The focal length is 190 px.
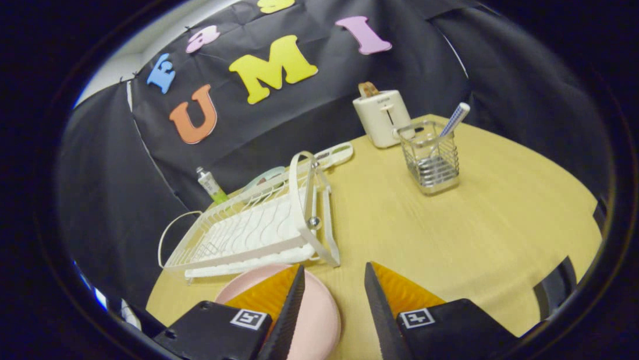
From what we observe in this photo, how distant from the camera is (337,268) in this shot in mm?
216

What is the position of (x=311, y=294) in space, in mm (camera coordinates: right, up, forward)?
(-13, -153, 181)

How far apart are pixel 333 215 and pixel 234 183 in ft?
2.619

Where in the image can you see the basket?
[431, 159]

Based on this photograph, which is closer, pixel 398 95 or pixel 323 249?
pixel 323 249

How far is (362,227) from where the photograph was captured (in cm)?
26.8

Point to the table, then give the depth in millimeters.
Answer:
(453, 235), 171 millimeters

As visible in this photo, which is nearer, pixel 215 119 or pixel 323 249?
pixel 323 249

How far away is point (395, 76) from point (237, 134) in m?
0.809

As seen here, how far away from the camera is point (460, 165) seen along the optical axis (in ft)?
0.953

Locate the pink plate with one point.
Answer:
[316,322]

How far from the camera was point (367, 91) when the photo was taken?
0.509 m

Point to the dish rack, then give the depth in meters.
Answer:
(249, 229), 0.419 meters

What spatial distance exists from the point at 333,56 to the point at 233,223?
2.779 ft

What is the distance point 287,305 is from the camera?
7.8 cm

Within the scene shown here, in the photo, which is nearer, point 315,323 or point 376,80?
point 315,323

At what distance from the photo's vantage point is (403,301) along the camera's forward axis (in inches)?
2.89

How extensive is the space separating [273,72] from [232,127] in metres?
0.362

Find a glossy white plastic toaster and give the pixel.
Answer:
(382,118)

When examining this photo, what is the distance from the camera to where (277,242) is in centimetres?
20.9

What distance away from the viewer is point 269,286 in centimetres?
9.9

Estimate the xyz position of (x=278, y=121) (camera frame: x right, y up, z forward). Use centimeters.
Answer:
(-19.1, 30.8, 80.9)
